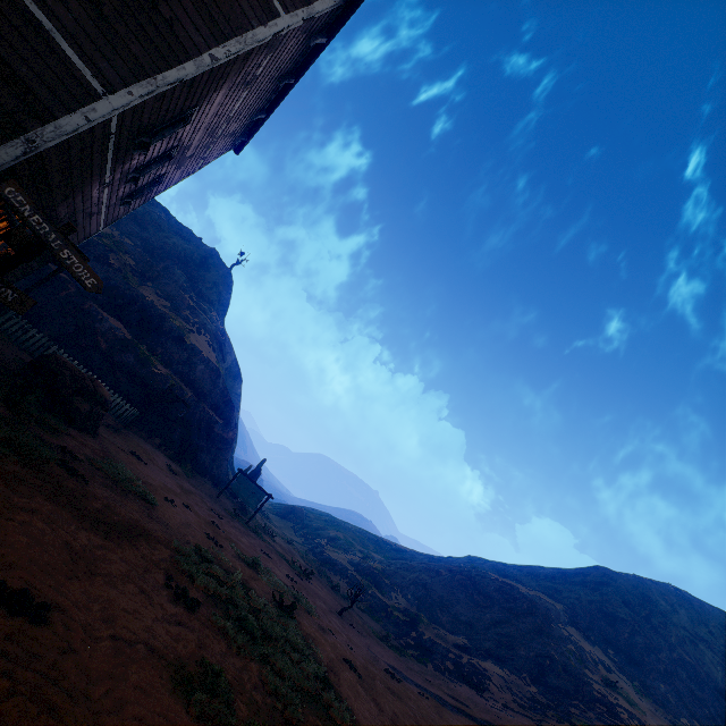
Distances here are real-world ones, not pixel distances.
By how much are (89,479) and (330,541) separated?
42.6 m

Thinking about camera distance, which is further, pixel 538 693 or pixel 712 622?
pixel 712 622

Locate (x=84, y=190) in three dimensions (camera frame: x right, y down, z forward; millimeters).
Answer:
(-6027, -3744, 7855)

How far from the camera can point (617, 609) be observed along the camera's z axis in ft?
126

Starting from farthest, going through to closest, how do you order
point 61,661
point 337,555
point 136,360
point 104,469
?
point 337,555
point 136,360
point 104,469
point 61,661

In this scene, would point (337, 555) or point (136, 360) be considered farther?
point (337, 555)

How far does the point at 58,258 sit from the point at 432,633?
1287 inches

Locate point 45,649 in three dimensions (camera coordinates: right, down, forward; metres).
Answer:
(-3.07, 2.78, 3.52)

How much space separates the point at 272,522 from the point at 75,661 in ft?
145

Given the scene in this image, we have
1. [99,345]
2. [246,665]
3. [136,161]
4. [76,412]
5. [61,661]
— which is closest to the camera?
[61,661]

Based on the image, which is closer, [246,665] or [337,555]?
[246,665]

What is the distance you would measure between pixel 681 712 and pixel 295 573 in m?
32.4

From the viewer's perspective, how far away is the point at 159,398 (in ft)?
62.6

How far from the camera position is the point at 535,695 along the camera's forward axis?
2192 cm

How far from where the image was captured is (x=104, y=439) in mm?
13125

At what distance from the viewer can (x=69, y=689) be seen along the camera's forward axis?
3.33 m

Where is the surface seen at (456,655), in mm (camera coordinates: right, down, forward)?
(6119, 19099, 23734)

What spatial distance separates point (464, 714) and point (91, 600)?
17.5 m

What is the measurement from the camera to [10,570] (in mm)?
4082

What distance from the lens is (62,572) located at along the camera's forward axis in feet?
15.5

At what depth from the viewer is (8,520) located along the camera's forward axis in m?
4.68

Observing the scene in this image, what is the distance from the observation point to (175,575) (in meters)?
7.32

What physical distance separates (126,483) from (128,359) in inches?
542
